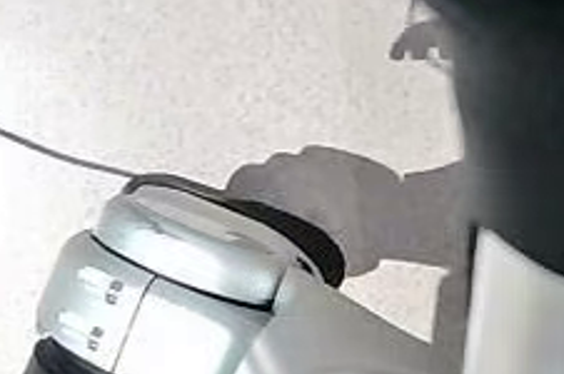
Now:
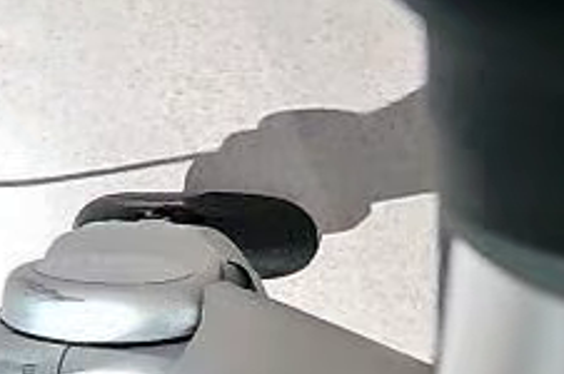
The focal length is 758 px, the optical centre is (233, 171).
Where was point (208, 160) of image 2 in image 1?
[260, 171]
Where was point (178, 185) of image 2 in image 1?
[226, 186]
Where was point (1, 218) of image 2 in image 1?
[55, 163]
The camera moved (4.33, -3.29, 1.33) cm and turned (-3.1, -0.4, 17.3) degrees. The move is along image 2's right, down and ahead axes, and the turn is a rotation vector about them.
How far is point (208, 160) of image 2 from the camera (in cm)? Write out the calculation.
In image 1: (260, 171)
Lens distortion: small
With the camera's turn undone = (260, 171) rotated by (3.1, 0.4, -17.3) degrees = (258, 122)
Parallax in x = 258 - 208 = 50 px
Pixels from centre = 258 - 233 = 25 px
Depth = (focal length × move right - pixels from centre × move ahead) / parallax = (758 × 4.33 - 25 × 1.33) / 50 = (3282.14 - 33.25) / 50 = 3248.89 / 50 = 65.0 cm
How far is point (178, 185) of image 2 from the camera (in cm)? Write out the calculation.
In image 1: (226, 186)
Lens distortion: small
With the camera's turn undone = (226, 186) rotated by (3.1, 0.4, -17.3) degrees = (230, 146)
Parallax in x = 230 - 178 = 52 px
Pixels from centre = 230 - 233 = -3 px
Depth = (focal length × move right - pixels from centre × move ahead) / parallax = (758 × 4.33 - (-3) × 1.33) / 52 = (3282.14 - (-3.99)) / 52 = 3286.13 / 52 = 63.2 cm
